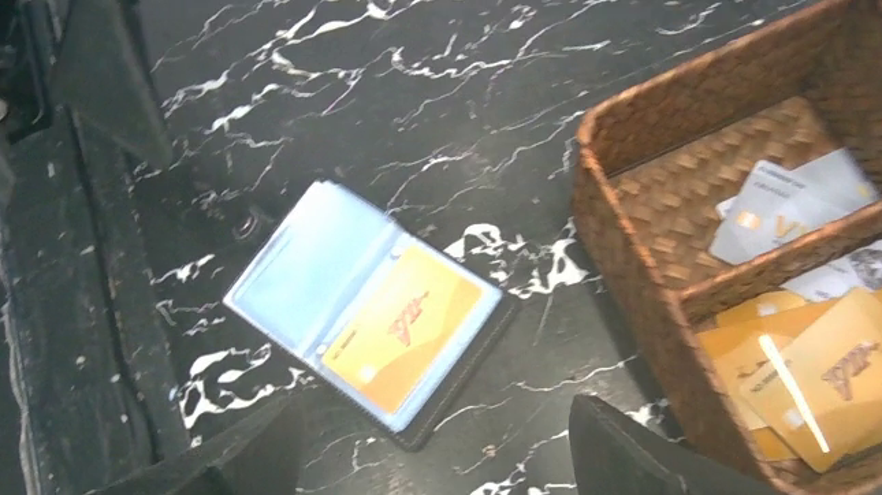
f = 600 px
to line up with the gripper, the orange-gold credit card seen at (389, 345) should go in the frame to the right.
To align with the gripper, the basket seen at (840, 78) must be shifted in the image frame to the left.
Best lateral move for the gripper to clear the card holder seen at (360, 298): right.
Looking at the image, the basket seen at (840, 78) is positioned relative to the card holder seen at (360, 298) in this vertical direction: up.
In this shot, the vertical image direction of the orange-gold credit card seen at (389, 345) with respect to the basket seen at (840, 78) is down.
